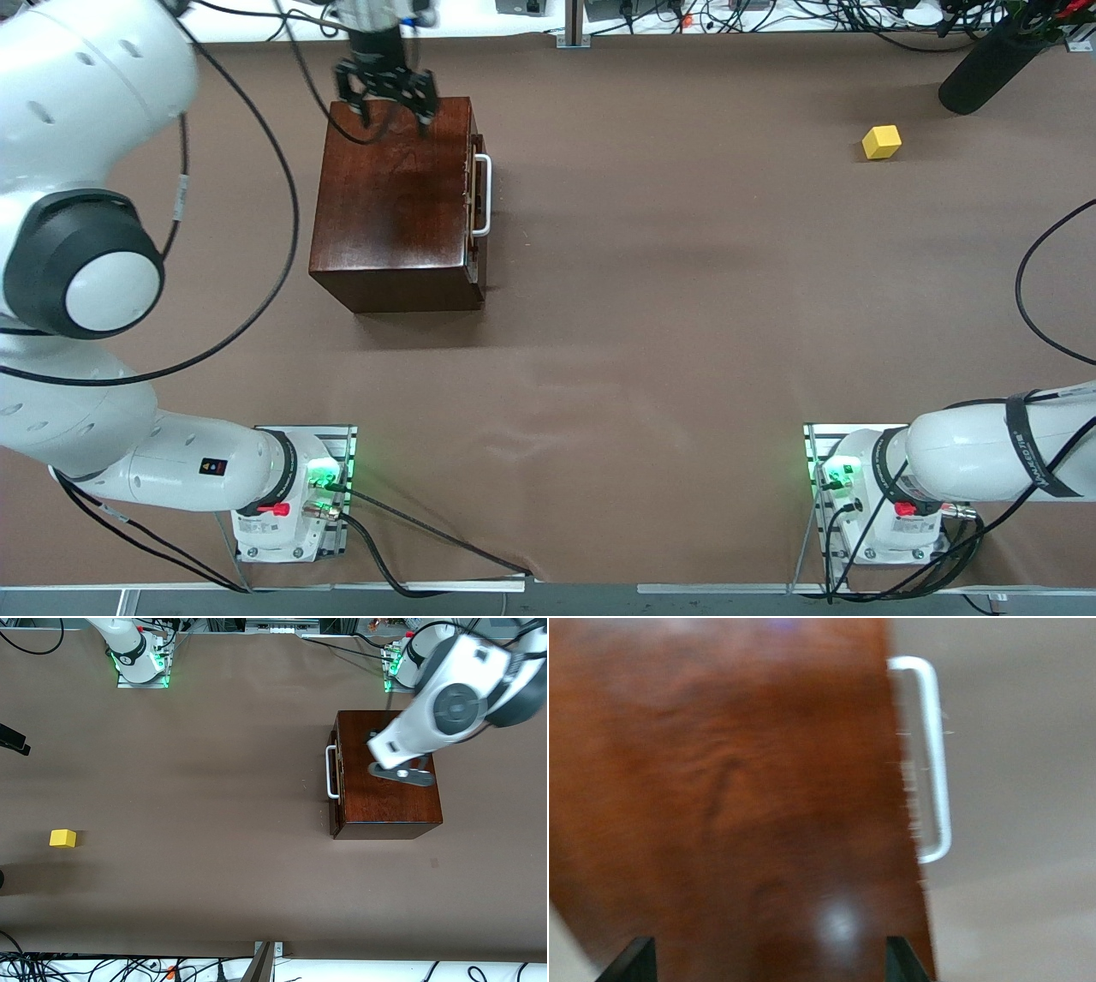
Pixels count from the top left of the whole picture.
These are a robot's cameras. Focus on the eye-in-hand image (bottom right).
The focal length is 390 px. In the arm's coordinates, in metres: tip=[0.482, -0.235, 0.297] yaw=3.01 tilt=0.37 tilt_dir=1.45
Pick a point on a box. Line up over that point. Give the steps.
Box: pixel (712, 785)
Going straight down, the gripper lands at: (777, 829)
Gap right in the image: about -0.039 m
Gap up in the image: about 0.032 m
Image right, in the arm's axes = (cos(yaw), sin(yaw)) = (cos(3.01), sin(3.01)) = (-0.991, 0.131)
Image up, in the arm's axes = (-sin(yaw), cos(yaw)) = (-0.131, -0.991)
Move = gap right * image right + gap up * image up = -0.039 * (-0.991, 0.131) + 0.032 * (-0.131, -0.991) = (0.034, -0.037) m
New position = tip + move = (0.482, -0.235) + (0.034, -0.037) = (0.516, -0.272) m
Distance to move = sqrt(0.034^2 + (-0.037)^2) = 0.050 m
Already lined up (within 0.02 m)? 0.050 >= 0.02, so no
